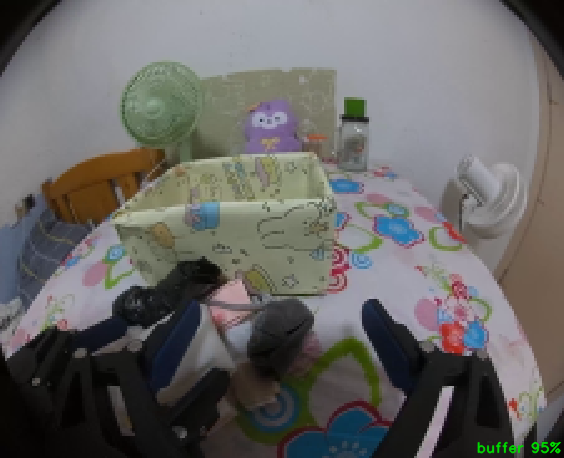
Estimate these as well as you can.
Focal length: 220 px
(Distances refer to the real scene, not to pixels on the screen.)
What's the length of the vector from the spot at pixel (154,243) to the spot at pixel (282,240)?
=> 11.0 centimeters
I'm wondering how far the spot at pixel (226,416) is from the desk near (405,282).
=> 20.8 centimeters
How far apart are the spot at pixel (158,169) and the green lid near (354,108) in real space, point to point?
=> 61.5 centimeters
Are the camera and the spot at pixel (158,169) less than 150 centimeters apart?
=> yes
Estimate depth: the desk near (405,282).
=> 20.3 centimeters
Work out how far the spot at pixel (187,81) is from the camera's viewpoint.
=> 33.7 centimeters
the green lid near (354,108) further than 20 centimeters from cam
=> yes
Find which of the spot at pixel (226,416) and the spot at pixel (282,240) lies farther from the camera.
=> the spot at pixel (282,240)
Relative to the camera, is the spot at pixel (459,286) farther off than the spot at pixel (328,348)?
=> yes
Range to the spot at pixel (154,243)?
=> 16.5 centimeters
